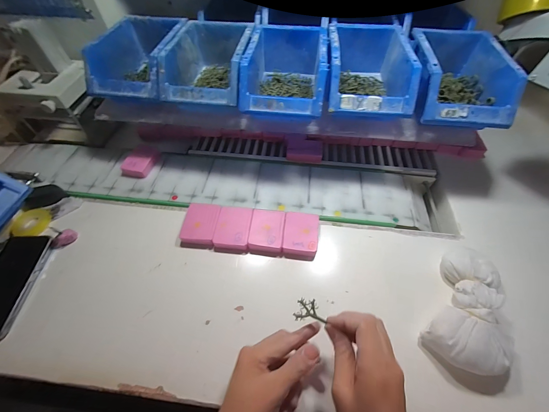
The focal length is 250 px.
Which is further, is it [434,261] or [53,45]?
[53,45]

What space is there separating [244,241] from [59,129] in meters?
0.521

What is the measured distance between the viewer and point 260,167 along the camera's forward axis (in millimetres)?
480

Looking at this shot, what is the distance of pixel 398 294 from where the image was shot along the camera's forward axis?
0.391m

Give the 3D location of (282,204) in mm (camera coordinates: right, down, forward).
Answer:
(14, -3, 429)

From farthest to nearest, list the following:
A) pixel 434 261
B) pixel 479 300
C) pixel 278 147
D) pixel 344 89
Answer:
pixel 278 147
pixel 344 89
pixel 434 261
pixel 479 300

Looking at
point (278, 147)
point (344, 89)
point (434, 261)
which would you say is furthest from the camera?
point (278, 147)

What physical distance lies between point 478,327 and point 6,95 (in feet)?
2.753

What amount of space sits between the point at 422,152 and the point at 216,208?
0.435 m

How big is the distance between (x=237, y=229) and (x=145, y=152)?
26.7 cm

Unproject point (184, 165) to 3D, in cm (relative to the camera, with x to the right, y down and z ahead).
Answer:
(-17.7, -8.0, 48.5)

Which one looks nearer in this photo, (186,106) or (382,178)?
(186,106)

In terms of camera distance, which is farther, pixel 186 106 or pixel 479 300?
pixel 186 106

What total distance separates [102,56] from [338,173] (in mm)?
445

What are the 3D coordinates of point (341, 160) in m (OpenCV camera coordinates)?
(0.136, -0.092, 0.500)

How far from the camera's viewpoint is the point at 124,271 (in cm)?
37.1

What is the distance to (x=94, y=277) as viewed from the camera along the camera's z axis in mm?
363

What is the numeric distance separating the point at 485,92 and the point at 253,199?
0.409 m

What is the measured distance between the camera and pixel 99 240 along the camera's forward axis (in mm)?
384

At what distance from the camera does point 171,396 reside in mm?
285

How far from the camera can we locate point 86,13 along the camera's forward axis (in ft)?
1.471

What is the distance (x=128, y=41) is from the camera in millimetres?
452

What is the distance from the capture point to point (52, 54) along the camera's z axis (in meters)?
0.456
